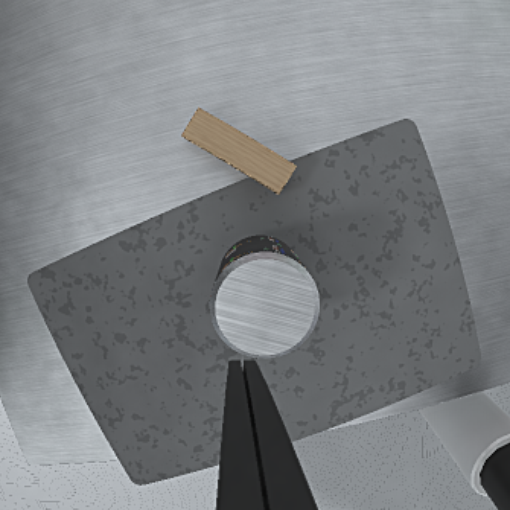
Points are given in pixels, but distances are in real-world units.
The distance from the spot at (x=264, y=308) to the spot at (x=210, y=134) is 0.152 meters.
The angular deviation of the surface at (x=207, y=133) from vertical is 90°.
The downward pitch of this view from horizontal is 81°.
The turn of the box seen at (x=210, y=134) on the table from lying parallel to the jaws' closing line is 31°.
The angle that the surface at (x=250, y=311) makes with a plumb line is 90°.
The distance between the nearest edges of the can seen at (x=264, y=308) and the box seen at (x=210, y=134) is 0.037 meters.
